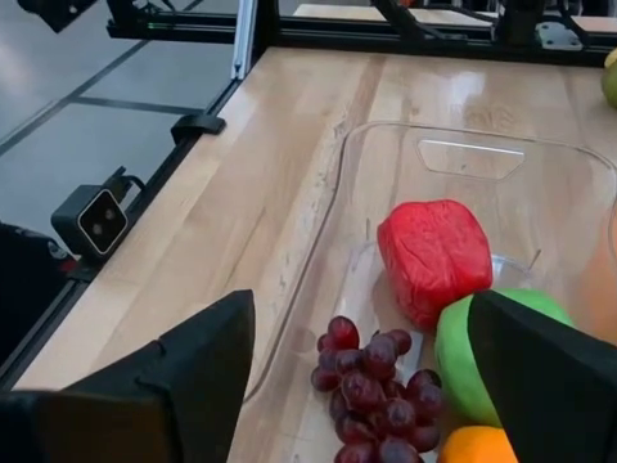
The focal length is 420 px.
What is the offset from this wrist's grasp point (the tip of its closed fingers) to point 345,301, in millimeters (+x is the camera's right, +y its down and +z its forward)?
(14, 33, 202)

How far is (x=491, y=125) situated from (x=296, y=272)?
289 mm

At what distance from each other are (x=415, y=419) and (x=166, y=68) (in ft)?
8.93

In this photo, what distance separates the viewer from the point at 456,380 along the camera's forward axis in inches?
8.19

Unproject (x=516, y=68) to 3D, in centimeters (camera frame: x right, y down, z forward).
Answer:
(27.6, -21.6, 54.3)

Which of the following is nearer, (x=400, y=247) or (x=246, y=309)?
(x=246, y=309)

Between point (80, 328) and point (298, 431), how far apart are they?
0.588ft

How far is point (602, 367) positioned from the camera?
6.2cm

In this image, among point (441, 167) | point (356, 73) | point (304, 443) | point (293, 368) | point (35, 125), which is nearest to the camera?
point (304, 443)

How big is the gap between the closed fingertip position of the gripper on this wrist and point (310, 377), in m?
0.18

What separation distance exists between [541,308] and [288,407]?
160 millimetres

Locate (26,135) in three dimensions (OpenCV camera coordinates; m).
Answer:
(-1.416, -0.481, 2.117)

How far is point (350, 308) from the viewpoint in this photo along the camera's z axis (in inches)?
12.08

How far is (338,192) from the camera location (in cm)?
39.6

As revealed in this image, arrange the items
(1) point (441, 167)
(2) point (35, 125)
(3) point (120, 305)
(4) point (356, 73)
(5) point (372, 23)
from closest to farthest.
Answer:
(3) point (120, 305) < (1) point (441, 167) < (4) point (356, 73) < (5) point (372, 23) < (2) point (35, 125)

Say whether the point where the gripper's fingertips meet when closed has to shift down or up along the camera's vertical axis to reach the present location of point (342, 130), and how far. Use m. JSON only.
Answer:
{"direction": "up", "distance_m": 0.132}

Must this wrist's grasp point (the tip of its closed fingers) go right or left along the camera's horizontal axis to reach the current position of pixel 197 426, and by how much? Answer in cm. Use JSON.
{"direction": "left", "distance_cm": 3.2}

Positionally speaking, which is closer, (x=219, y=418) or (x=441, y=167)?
(x=219, y=418)

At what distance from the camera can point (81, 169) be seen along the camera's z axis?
188.3 centimetres

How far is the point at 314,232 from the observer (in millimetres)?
362

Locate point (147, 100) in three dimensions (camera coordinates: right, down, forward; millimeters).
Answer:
(-871, -706, 2272)

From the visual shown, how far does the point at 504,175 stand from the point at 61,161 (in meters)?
2.05

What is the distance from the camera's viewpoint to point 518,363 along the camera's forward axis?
0.263 ft

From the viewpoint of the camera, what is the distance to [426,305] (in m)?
0.25

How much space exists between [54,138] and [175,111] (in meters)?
0.60

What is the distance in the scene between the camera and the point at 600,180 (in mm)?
385

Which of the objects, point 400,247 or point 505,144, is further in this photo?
point 505,144
